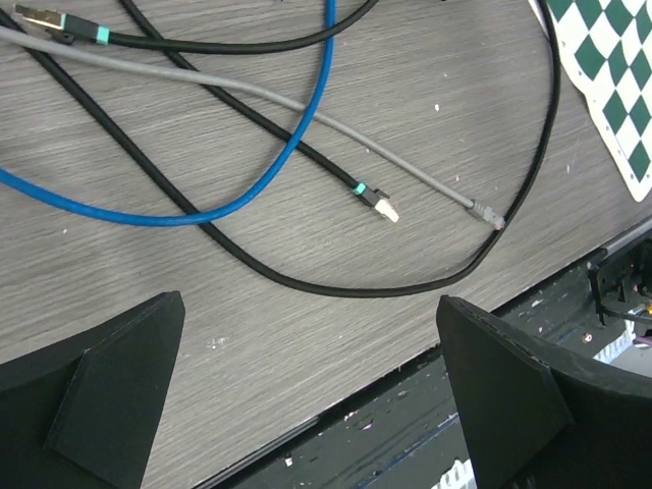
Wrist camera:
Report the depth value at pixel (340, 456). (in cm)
I'd say 33.4 cm.
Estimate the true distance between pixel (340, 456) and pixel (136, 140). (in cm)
I'd say 26.7 cm.
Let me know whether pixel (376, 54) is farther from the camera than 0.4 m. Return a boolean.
false
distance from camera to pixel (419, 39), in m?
The depth is 0.354 m.
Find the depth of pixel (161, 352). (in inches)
It's roughly 5.0 in from the lens.
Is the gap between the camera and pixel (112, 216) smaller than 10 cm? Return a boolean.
false
